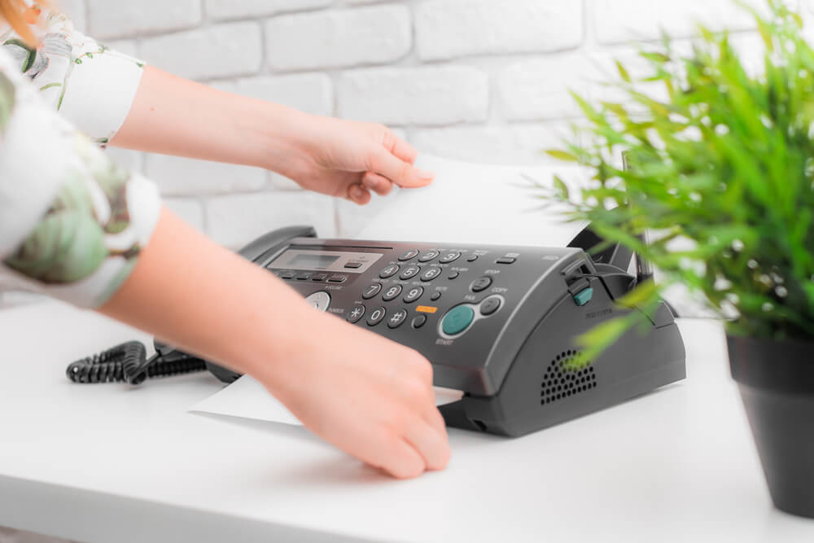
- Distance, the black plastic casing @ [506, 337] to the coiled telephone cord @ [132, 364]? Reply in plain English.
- 0.384 meters or so.
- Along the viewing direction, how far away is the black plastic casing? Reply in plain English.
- Roughly 0.841 meters.
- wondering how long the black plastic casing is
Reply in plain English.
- It comes to about 0.343 meters.
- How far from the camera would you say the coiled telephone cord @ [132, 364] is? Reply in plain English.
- The depth is 1.046 meters.
